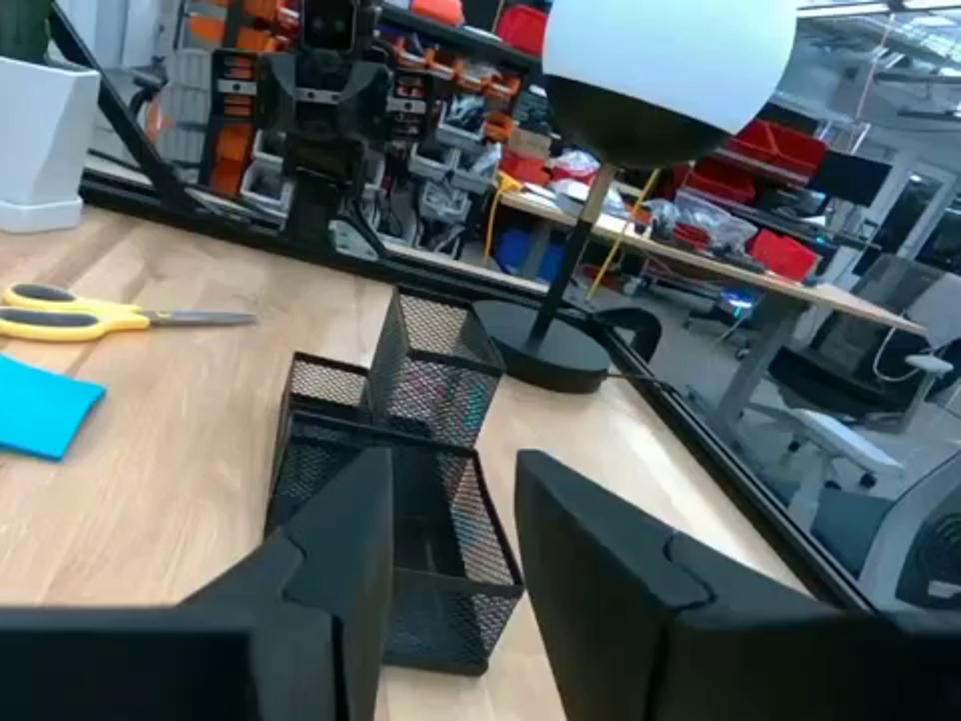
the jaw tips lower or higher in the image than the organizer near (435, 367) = lower
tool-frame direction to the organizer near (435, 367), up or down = down
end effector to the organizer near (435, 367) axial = 210mm
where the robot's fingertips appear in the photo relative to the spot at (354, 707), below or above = above
